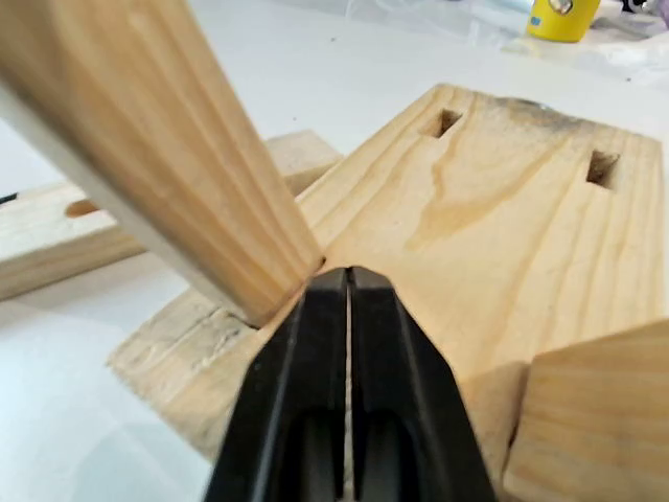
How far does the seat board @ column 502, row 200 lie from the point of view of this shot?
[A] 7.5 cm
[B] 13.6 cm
[B]

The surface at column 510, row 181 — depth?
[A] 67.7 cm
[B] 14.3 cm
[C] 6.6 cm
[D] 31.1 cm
[B]

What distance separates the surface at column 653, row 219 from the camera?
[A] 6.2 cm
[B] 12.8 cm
[B]

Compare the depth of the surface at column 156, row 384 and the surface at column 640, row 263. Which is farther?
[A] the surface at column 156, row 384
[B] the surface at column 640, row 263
[B]

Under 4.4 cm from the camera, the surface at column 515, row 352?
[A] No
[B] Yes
[A]

